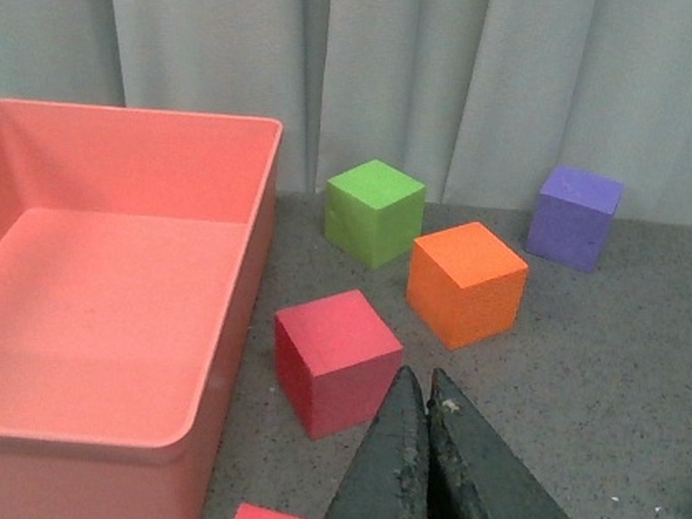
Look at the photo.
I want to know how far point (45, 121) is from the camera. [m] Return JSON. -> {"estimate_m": 0.555}
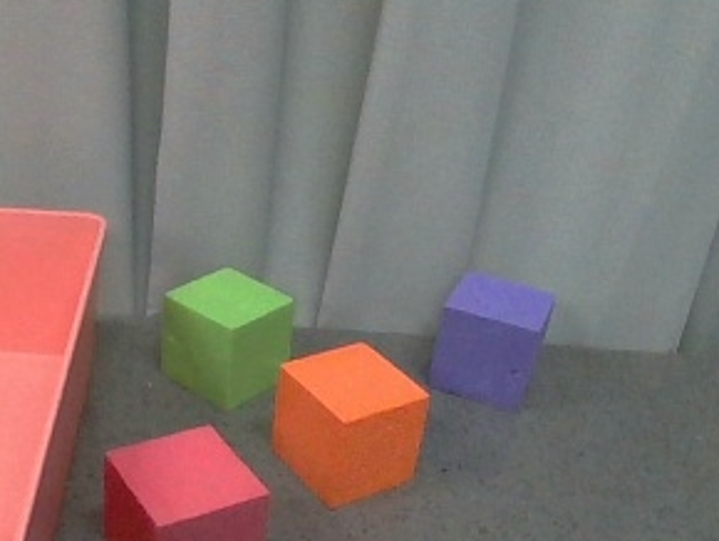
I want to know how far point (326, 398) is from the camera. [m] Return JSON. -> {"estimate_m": 0.544}
